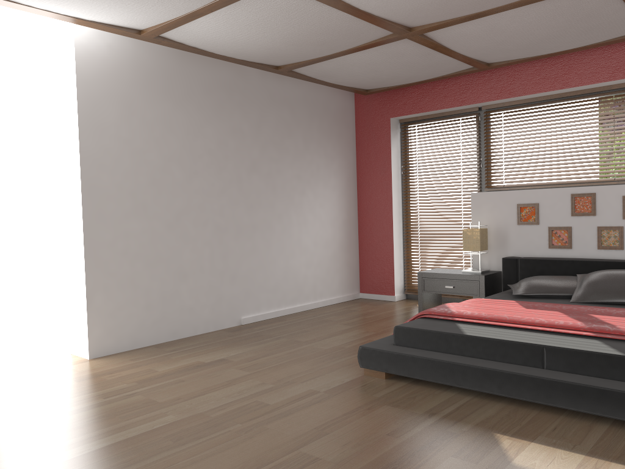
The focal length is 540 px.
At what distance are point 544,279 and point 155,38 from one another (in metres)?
3.56

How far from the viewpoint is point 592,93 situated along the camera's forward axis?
16.3ft

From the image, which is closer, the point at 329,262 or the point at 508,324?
the point at 508,324

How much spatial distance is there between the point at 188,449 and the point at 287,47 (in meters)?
3.00

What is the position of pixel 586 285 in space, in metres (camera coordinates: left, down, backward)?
(-2.06, 0.38, -4.08)

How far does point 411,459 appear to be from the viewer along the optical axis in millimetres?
2245

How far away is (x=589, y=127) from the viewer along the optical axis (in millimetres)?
4975

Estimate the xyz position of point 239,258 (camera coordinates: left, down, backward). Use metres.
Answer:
(0.69, 0.22, -5.14)

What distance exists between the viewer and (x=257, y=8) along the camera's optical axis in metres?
3.47

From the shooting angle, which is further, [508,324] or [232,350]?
[232,350]

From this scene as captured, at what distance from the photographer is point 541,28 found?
3929mm

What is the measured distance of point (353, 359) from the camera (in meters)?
3.82

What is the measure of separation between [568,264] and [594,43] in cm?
186

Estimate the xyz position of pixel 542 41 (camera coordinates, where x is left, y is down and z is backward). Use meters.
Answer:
(-1.79, -1.50, -4.22)

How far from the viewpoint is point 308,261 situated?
588 centimetres

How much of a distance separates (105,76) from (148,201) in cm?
100

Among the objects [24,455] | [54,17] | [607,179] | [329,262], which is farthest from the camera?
[329,262]

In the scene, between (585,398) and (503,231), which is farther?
(503,231)

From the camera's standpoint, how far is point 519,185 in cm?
542

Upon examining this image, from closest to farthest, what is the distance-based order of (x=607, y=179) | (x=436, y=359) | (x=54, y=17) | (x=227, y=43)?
(x=436, y=359) → (x=54, y=17) → (x=227, y=43) → (x=607, y=179)

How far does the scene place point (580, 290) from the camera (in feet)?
13.4

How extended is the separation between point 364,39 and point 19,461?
352cm

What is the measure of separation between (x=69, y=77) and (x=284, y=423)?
3.00 m
